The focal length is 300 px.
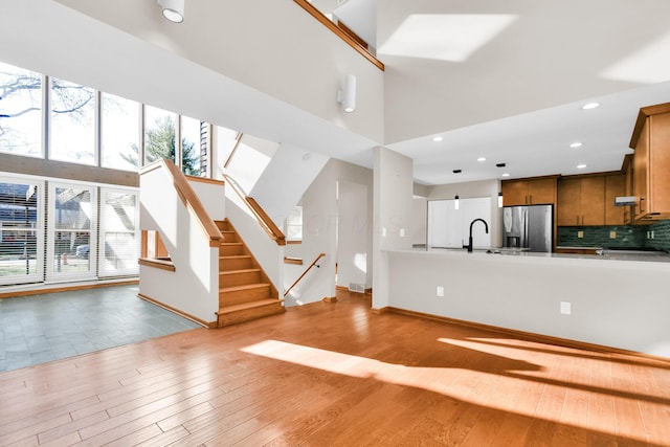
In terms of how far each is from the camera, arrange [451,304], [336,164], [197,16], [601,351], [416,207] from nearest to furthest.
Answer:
1. [197,16]
2. [601,351]
3. [451,304]
4. [336,164]
5. [416,207]

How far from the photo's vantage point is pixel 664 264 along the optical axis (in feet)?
8.95

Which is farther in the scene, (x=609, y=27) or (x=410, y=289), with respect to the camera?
(x=410, y=289)

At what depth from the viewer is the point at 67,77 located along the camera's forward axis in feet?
8.52

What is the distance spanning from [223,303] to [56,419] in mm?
2188

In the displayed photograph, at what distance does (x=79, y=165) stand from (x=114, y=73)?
5046 mm

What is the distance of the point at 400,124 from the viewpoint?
13.9 ft

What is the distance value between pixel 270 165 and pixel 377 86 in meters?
1.98

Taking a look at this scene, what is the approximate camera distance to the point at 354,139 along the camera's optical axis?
4219mm

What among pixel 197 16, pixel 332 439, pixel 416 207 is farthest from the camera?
pixel 416 207

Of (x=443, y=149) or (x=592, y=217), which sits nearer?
(x=443, y=149)

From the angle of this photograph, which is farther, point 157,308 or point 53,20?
point 157,308

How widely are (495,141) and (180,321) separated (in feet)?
16.1

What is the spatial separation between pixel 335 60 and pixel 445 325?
3681 millimetres

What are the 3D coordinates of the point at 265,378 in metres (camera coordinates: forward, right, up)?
(2.47, -0.57, -1.27)

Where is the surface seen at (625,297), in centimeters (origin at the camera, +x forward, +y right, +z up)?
(307, 296, -76)

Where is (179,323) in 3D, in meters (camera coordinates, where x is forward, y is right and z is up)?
(3.86, -1.99, -1.29)

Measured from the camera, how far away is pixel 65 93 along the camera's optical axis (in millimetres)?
6324

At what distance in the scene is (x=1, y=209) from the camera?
5379 millimetres

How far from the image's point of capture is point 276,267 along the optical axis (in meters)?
4.58

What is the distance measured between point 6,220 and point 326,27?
6.51 m

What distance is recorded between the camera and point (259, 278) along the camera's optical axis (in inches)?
188

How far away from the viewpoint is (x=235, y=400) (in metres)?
2.13
